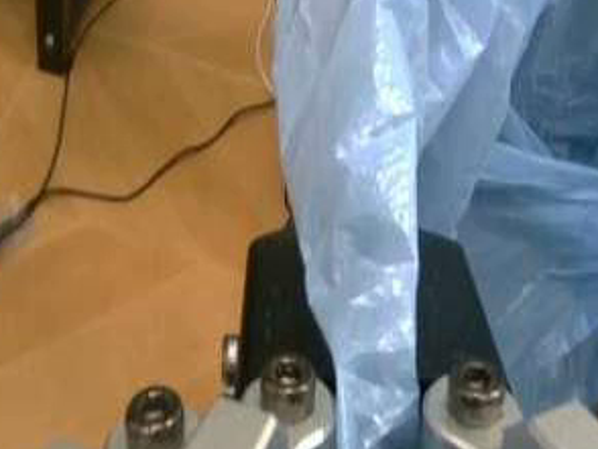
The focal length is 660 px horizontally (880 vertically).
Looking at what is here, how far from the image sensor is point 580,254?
186mm

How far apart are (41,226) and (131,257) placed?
0.144 m

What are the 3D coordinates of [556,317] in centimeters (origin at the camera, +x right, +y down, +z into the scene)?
(7.8, 2.1, 19.9)

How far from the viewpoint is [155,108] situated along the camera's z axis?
121.9 centimetres

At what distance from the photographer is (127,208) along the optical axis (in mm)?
1081

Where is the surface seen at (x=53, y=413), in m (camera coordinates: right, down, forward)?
(-0.324, 0.187, 0.868)

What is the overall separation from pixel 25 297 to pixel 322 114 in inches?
36.84

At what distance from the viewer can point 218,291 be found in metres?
1.033

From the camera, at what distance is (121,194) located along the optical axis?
3.583ft

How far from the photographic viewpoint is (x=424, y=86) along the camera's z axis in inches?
4.45

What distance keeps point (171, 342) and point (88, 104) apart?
0.415 meters

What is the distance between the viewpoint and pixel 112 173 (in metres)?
1.114

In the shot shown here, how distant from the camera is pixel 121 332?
956mm

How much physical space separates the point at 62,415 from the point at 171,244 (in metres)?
0.278

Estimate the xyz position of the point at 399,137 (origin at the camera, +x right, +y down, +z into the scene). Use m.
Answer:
(0.016, -0.010, 0.103)

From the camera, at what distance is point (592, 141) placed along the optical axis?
0.612 feet

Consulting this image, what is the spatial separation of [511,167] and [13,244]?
3.124 ft
